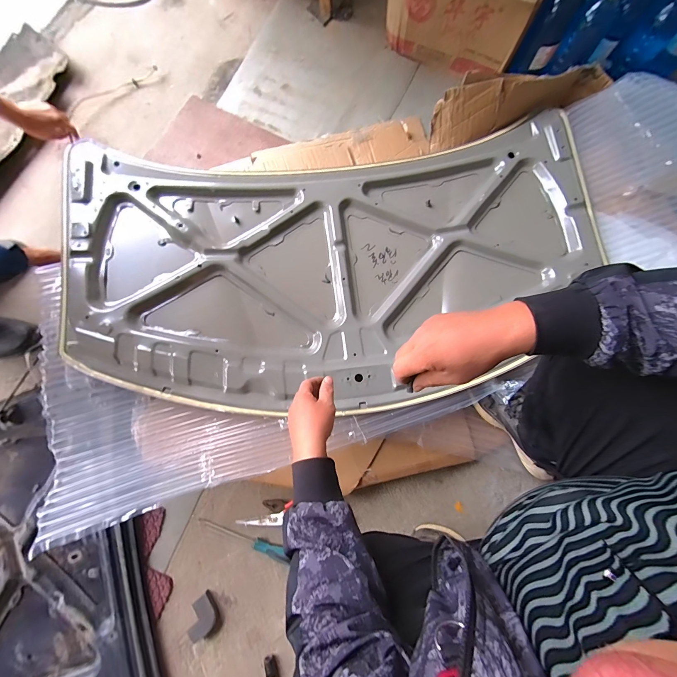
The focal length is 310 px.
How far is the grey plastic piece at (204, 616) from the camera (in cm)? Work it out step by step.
Endpoints: (207, 589), (199, 641)
Real size ≈ 12.2 cm
Apparent size = √((207 − 199)² + (641 − 589)²) = 53 px
Depth = focal length × real size / apparent size = 310 × 12.2 / 53 = 71.4 cm
